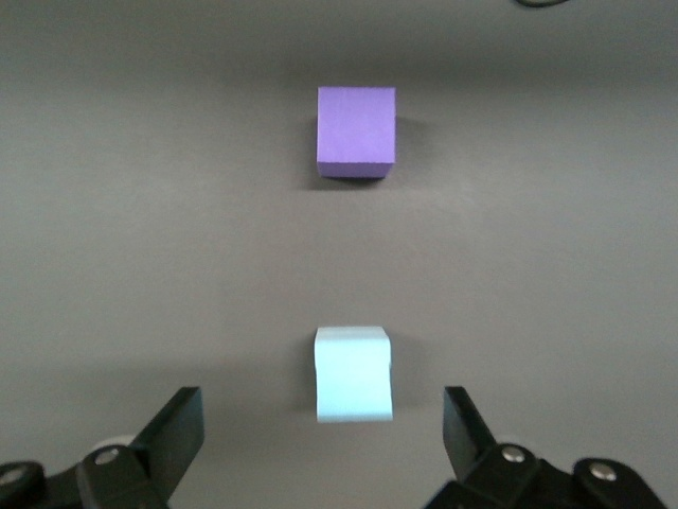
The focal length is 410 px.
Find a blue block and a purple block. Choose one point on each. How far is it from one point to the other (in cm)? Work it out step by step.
Blue block: at (353, 374), depth: about 32.1 cm
Purple block: at (356, 133), depth: about 32.5 cm
Gap across the image: about 19.1 cm
Depth gap = 32.5 - 32.1 = 0.4 cm
Straight-line distance = sqrt(gap across the image^2 + depth gap^2) = sqrt(19.1^2 + 0.4^2) = 19.1 cm
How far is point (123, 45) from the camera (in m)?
0.380
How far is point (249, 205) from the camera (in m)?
0.380
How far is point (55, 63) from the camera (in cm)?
37.9
